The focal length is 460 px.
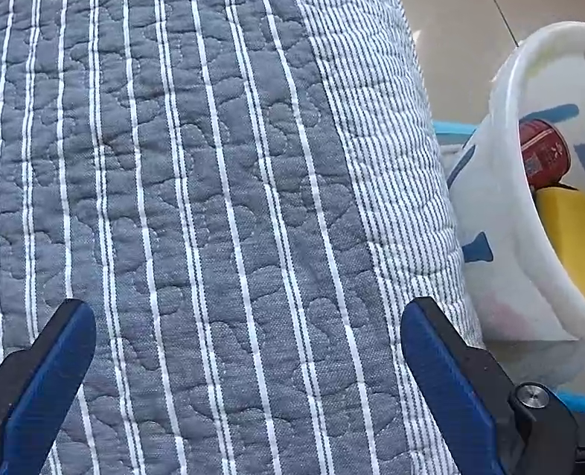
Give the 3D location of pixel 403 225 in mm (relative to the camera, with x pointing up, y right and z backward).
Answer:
(5, 53, -214)

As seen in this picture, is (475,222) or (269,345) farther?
(475,222)

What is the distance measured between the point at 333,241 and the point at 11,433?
169 mm

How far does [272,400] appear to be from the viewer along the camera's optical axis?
19.6cm

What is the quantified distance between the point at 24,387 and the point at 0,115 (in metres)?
0.219

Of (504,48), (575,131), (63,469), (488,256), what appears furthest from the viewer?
(504,48)

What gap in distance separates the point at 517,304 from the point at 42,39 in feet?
1.048

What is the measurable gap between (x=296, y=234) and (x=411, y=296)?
0.203 ft

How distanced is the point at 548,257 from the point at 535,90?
14.0 cm

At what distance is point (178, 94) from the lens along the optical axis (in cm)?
22.9

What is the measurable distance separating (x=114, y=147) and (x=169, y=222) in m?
0.052

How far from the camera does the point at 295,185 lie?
22.2cm

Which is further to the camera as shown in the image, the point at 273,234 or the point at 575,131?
the point at 575,131

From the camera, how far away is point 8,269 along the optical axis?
0.204 metres

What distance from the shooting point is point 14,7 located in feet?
0.791

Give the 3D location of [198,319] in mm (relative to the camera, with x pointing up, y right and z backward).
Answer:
(-38, -42, -204)

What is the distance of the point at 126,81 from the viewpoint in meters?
0.231

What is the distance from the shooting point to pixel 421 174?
0.225 meters

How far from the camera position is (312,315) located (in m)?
0.207

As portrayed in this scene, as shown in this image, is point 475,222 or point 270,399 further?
point 475,222

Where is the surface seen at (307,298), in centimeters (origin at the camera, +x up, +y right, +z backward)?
(-2.8, 0.7, -20.9)

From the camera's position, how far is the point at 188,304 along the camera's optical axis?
0.206 metres

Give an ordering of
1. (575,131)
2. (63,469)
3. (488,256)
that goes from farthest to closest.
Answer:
(575,131), (488,256), (63,469)
